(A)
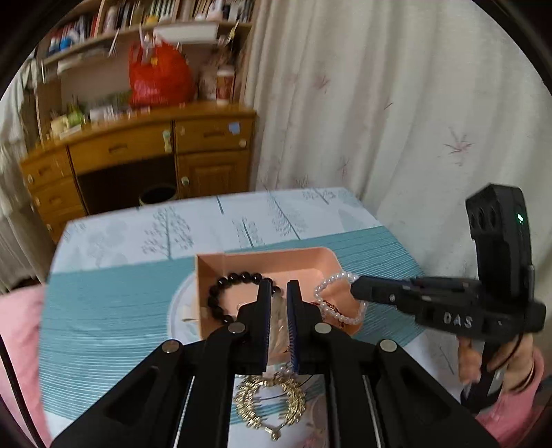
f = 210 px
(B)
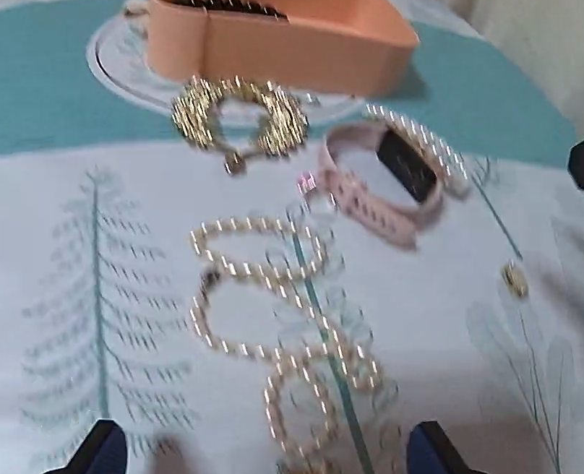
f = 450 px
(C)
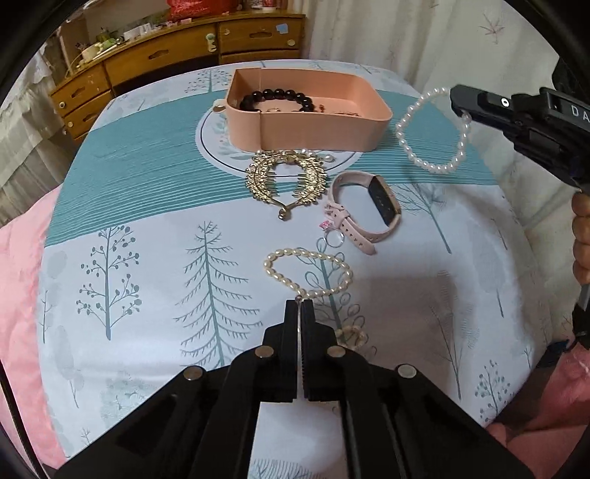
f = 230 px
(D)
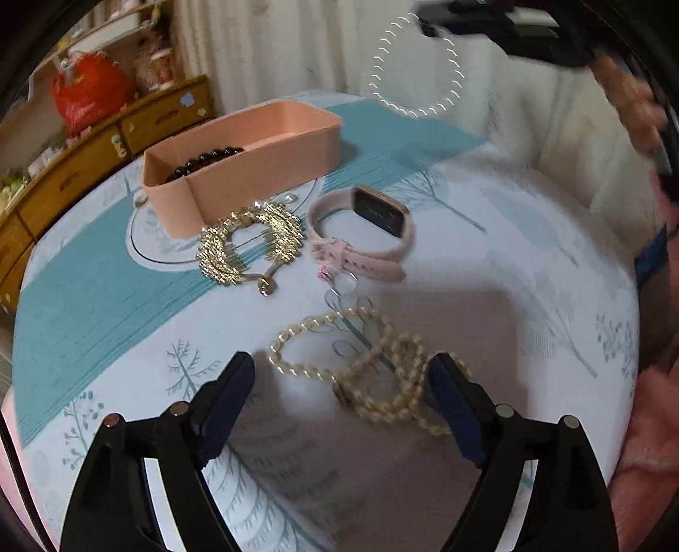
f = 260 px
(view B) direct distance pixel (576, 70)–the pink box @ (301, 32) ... 0.332 meters
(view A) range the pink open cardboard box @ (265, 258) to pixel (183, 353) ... 0.203 meters
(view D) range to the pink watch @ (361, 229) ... 0.173 meters
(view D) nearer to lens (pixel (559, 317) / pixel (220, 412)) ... pixel (220, 412)
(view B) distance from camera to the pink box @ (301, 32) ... 0.242 meters
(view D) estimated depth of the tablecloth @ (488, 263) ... 0.156 meters
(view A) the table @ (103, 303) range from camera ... 0.202 meters
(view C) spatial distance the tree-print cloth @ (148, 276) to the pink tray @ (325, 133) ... 0.205 meters
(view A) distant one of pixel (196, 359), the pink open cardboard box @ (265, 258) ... the pink open cardboard box @ (265, 258)
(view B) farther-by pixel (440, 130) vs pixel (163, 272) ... 0.120 meters
